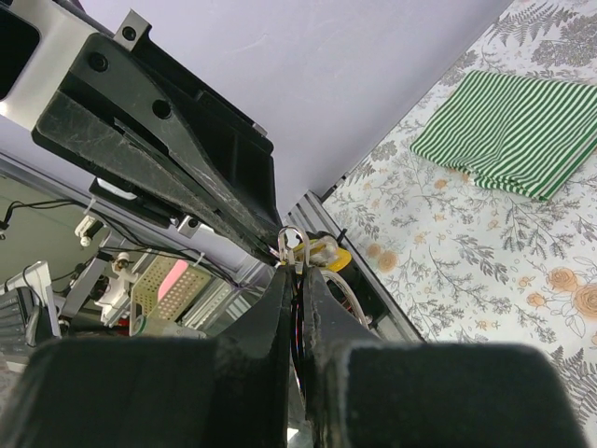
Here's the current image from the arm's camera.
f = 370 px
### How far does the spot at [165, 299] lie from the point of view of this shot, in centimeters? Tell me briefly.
The depth of the spot at [165, 299] is 101.8 centimeters.

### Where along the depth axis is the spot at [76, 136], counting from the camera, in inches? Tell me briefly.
The spot at [76, 136] has a depth from the camera of 6.3 inches.

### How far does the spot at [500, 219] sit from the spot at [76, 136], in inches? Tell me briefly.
The distance separating the spot at [76, 136] and the spot at [500, 219] is roughly 20.8 inches.

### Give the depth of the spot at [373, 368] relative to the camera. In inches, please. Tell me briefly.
In this image, the depth of the spot at [373, 368] is roughly 1.3 inches.

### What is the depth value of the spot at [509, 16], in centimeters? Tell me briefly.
The spot at [509, 16] sits 70.2 centimeters from the camera.

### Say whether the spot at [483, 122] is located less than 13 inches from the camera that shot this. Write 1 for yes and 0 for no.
0

